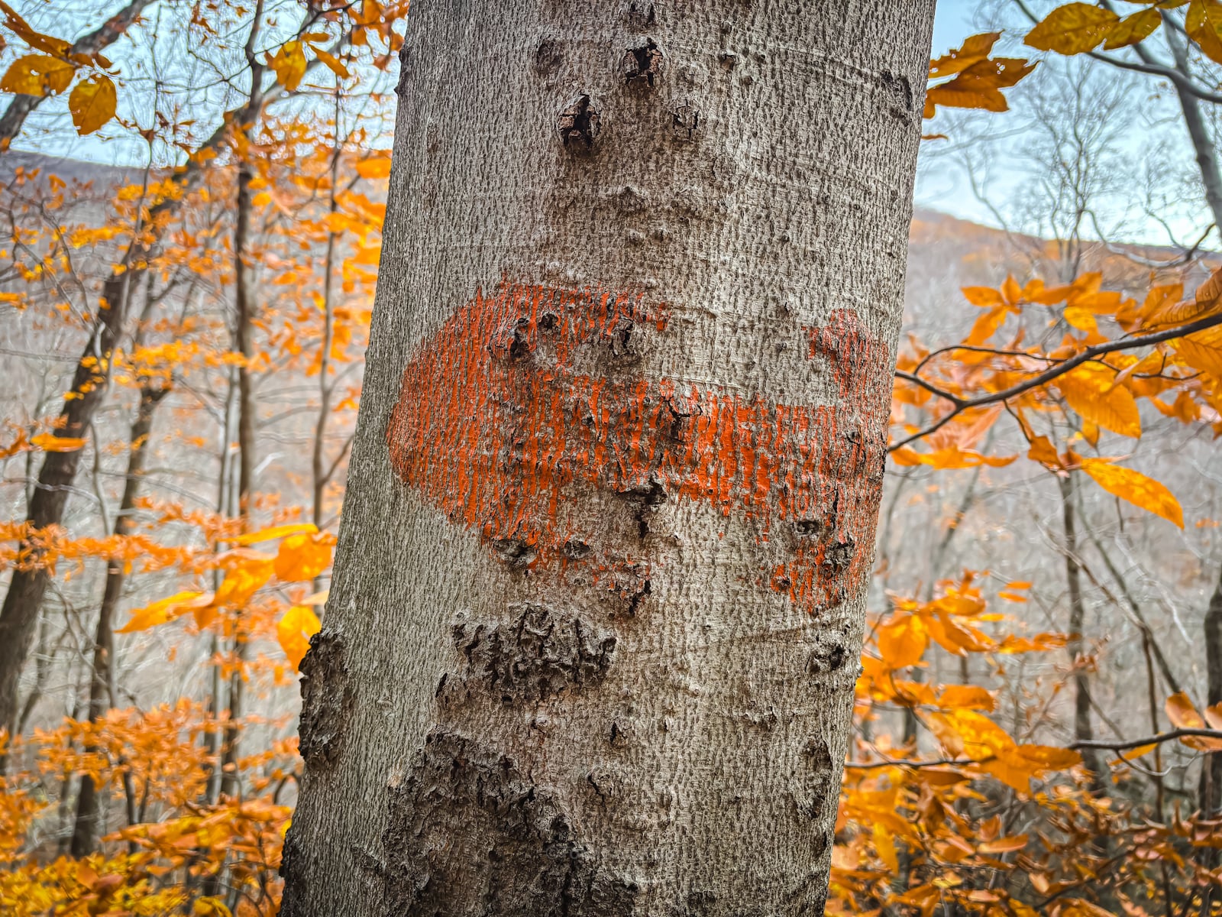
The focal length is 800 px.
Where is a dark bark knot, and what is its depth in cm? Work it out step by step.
Location: (533, 654)
Opposite edges: (463, 656), (614, 652)
Span in pixels = sqrt((614 - 463)**2 + (656 - 652)**2) = 151 px
Real span ~ 8.5 cm
Distance = focal length * real span / span in pixels = 800 * 8.5 / 151 = 45.0 cm
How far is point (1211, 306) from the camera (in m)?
0.657
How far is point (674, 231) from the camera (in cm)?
46.4
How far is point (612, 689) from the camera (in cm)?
45.0
